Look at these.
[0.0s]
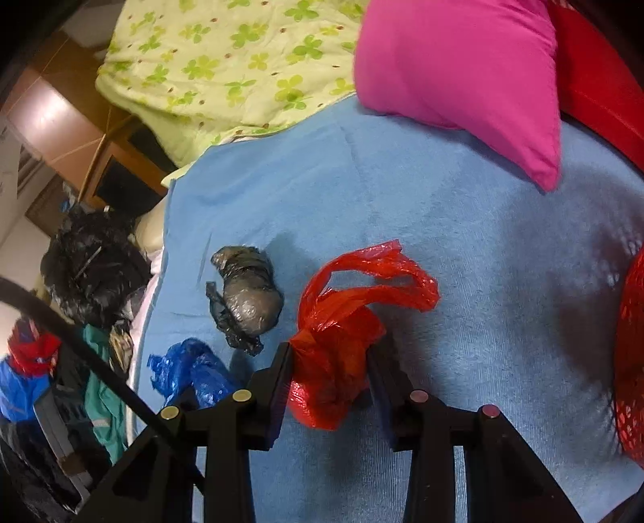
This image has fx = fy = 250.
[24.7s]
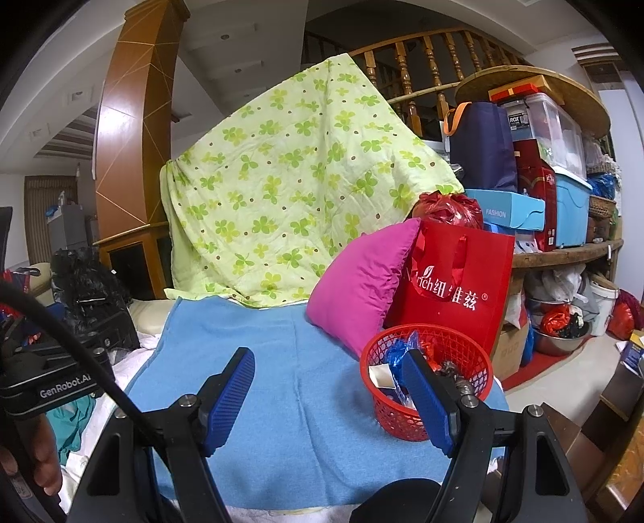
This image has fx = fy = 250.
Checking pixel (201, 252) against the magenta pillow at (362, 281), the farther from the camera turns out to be pixel (201, 252).
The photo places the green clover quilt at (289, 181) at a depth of one thousand one hundred ninety-nine millimetres.
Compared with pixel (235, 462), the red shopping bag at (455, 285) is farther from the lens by one hundred fifty-seven millimetres.
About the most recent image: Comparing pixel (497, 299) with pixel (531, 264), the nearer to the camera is pixel (497, 299).
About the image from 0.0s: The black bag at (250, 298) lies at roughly two hundred three millimetres from the camera.
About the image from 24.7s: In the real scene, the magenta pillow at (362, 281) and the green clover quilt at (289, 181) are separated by eight hundred twenty millimetres, point to point.
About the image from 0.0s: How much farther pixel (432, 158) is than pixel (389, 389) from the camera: one hundred thirty-six millimetres.
